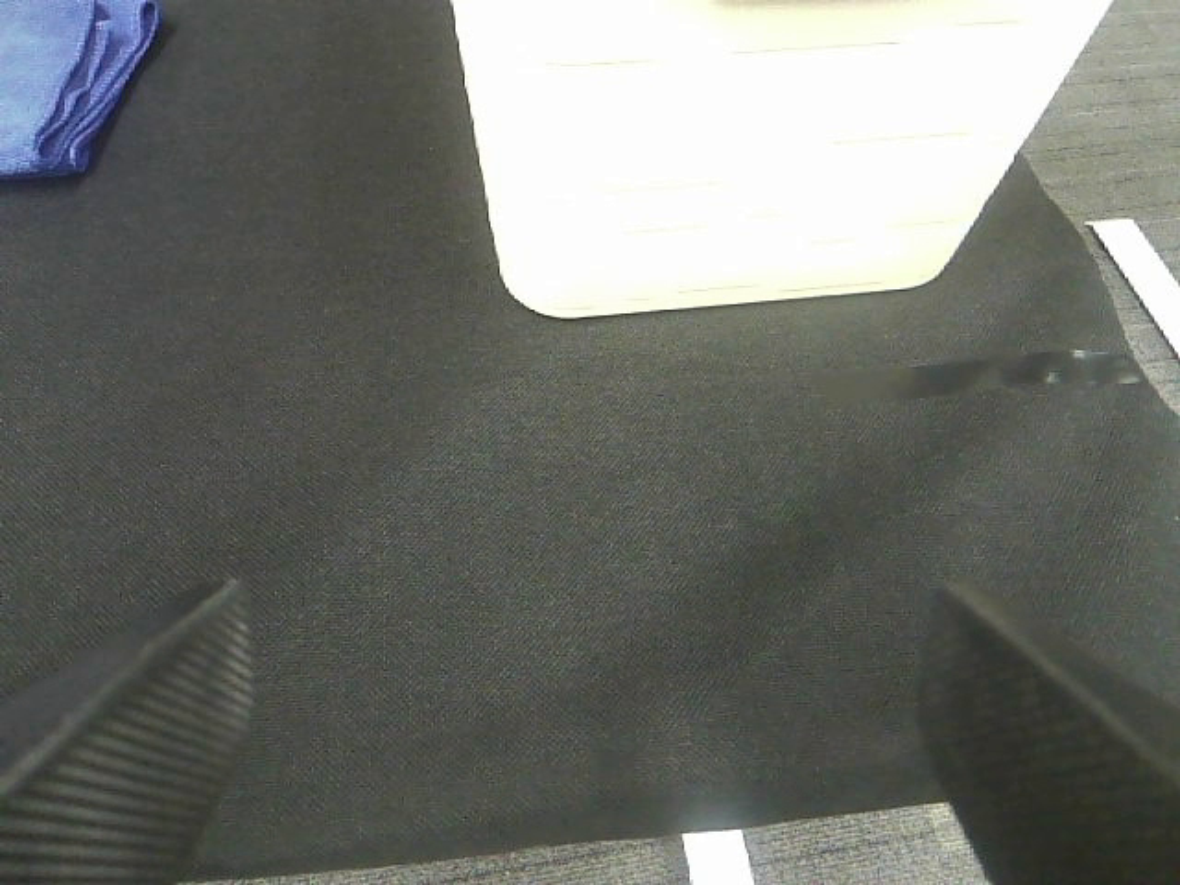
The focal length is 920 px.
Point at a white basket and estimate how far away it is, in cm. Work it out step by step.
Location: (686, 152)
Edge pixels: (482, 158), (1011, 158)
Span in the image = 1011 − 482 = 529 px
Physical span ≈ 20.5 cm
Distance from the camera = focal length × physical span / span in the image = 920 × 20.5 / 529 = 35.7 cm
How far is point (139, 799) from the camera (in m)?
0.087
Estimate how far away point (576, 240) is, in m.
0.373
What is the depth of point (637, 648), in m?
0.340
